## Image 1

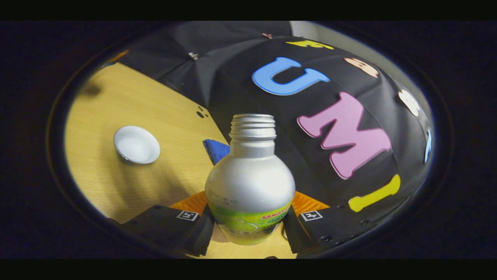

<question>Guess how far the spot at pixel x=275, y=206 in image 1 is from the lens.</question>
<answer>77 mm</answer>
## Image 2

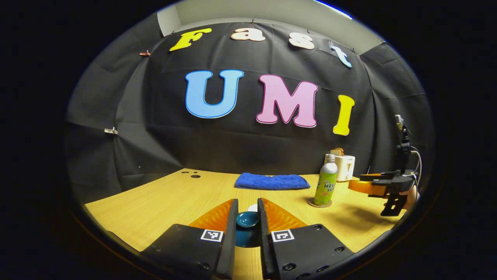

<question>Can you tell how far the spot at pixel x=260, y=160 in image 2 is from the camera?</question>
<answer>709 mm</answer>
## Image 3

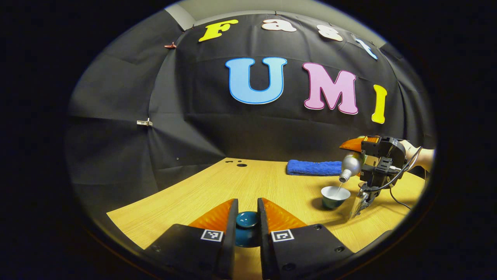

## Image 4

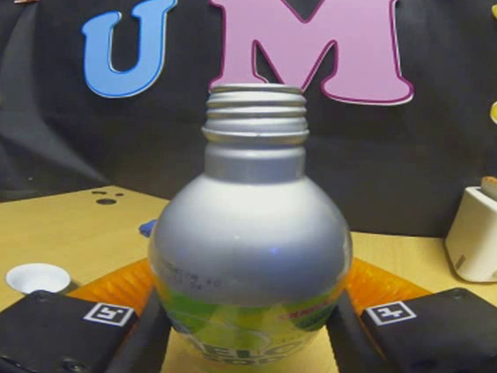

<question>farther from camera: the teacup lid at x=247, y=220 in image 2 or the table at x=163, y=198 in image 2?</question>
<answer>The table</answer>
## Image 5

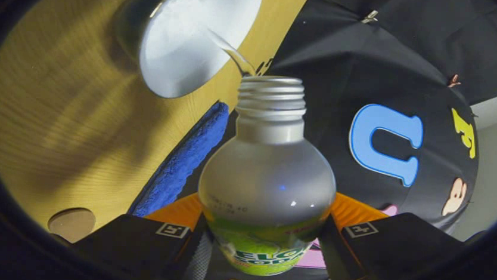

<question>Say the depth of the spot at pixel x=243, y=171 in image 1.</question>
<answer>85 mm</answer>
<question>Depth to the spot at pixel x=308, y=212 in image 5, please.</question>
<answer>77 mm</answer>
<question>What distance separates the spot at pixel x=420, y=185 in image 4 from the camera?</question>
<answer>467 mm</answer>
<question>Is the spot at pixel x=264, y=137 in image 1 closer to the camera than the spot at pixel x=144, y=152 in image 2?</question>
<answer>Yes</answer>
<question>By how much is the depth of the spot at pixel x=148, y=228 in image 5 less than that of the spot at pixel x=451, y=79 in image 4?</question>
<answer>298 mm</answer>
